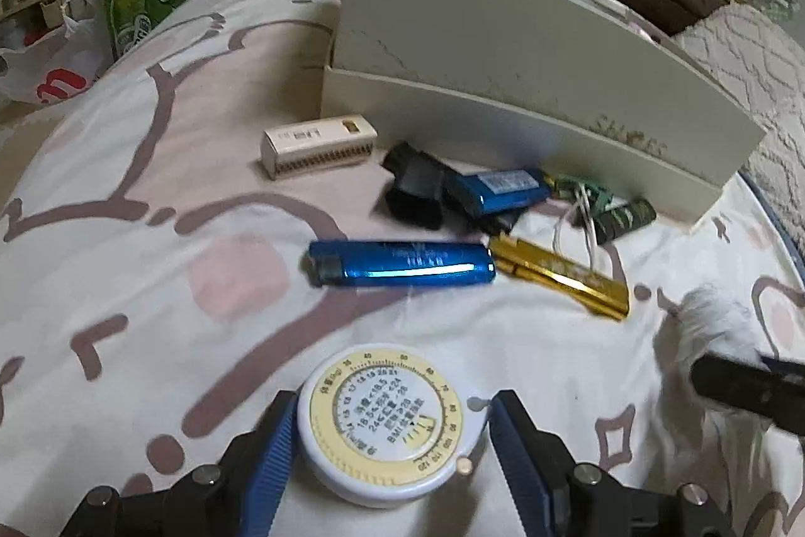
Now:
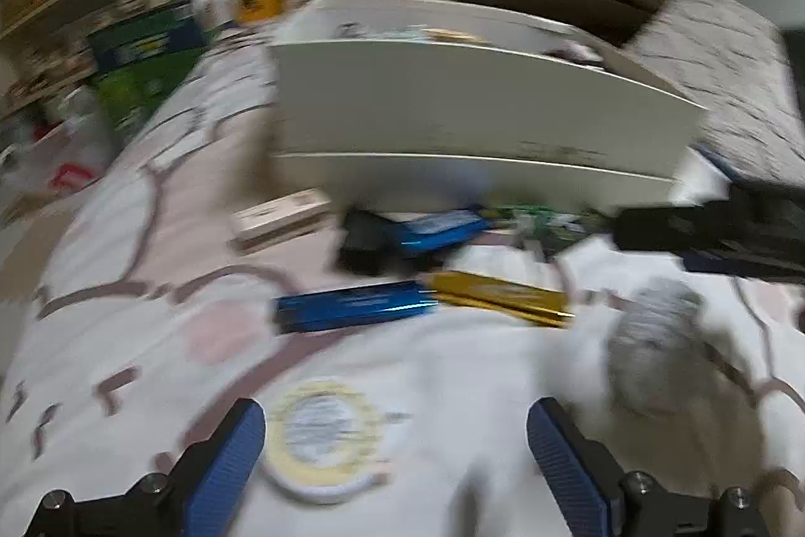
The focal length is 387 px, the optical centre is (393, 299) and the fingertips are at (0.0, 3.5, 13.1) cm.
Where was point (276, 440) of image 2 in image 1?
[322, 420]
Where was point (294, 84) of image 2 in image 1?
out of view
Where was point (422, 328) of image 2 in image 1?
[486, 301]
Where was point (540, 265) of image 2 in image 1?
[599, 249]
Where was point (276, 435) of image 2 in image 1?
[322, 414]
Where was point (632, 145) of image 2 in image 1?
[695, 146]
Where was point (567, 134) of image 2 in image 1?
[639, 119]
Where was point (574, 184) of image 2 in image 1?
[632, 170]
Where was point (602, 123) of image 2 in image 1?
[672, 117]
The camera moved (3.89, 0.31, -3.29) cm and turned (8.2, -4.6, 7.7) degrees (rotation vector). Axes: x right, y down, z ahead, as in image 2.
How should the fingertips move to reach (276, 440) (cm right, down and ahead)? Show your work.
In image 1: (322, 420)
Lens distortion: too large to triangulate
Depth by eye ~ 13.9 cm
Right of the camera ~ -4.5 cm
Down from the camera ~ 5.5 cm
Offset = (right, down, depth) - fingertips = (-4.5, 5.5, 13.9) - (0.0, 3.5, 13.1) = (-4.5, 2.0, 0.8) cm
Between the fingers? no
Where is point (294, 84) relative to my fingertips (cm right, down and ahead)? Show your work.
In image 1: out of view, so can't triangulate
Depth by eye ~ 18.5 cm
Right of the camera ~ -5.5 cm
Down from the camera ~ -11.9 cm
Offset = (right, down, depth) - fingertips = (-5.5, -11.9, 18.5) - (0.0, 3.5, 13.1) = (-5.5, -15.4, 5.4) cm
Between the fingers? no
